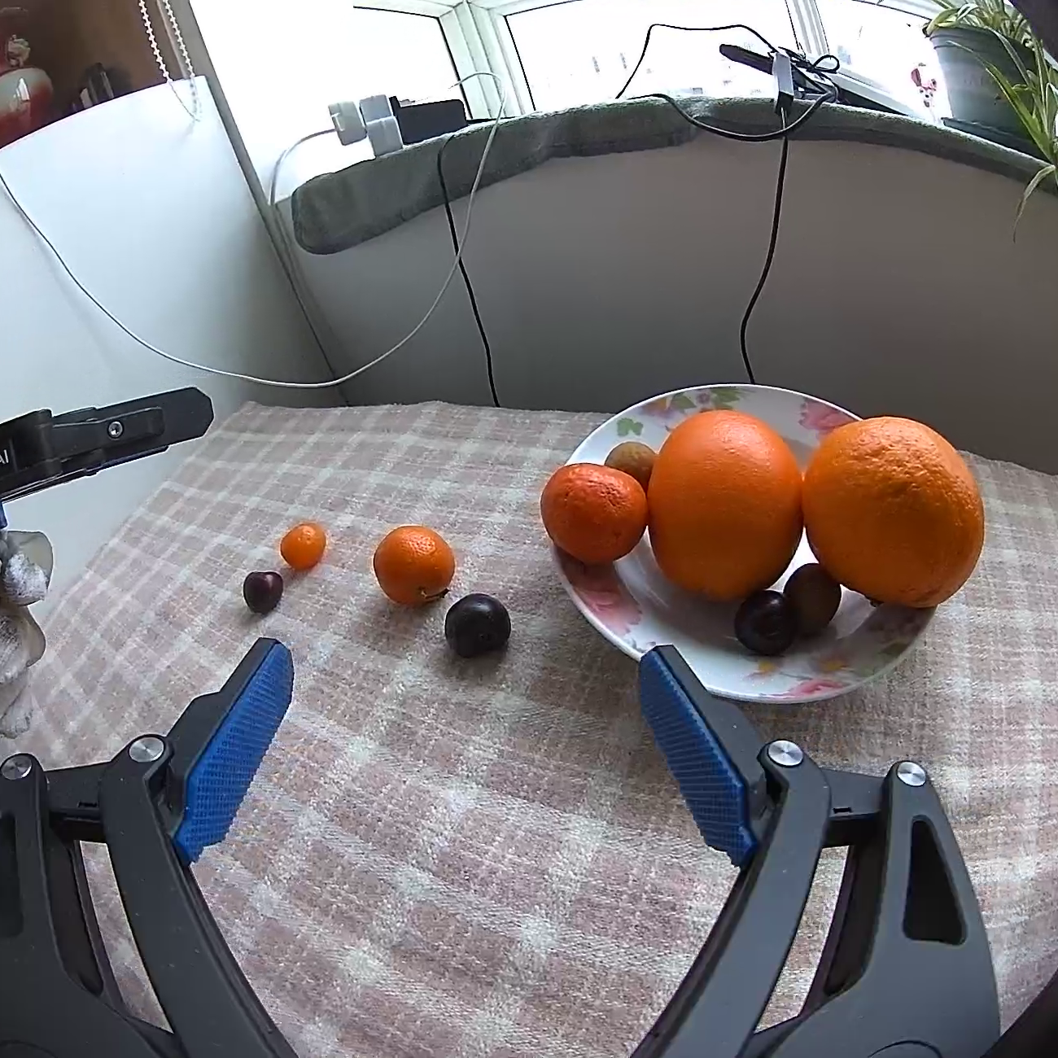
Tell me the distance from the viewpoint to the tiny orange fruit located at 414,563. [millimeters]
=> 219 mm
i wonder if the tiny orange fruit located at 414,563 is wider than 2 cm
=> Yes
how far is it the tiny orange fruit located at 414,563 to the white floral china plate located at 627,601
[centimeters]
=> 9.2 cm
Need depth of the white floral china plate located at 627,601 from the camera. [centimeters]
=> 17.9 cm
